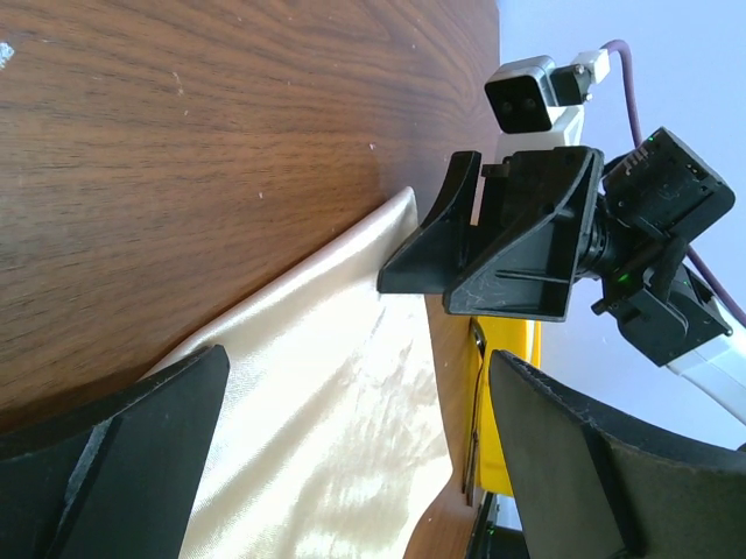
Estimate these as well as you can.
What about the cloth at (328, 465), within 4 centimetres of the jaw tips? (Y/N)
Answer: N.
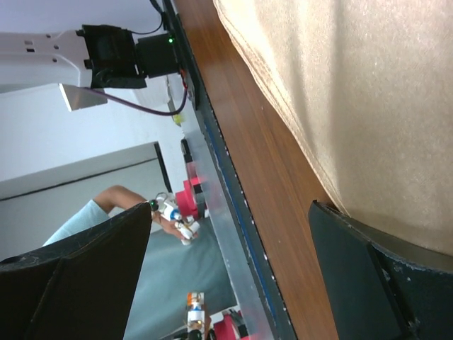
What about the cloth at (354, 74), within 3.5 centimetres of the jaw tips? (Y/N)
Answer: N.
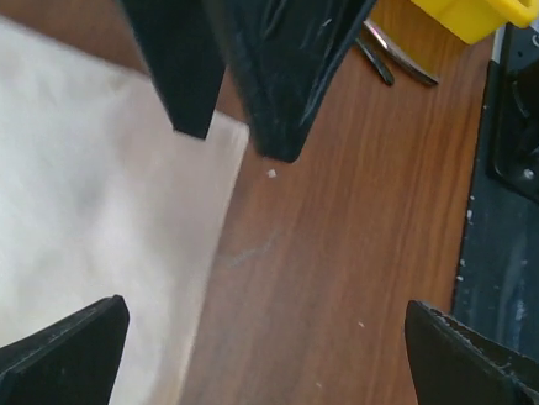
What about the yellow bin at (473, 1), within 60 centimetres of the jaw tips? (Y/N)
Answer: Y.
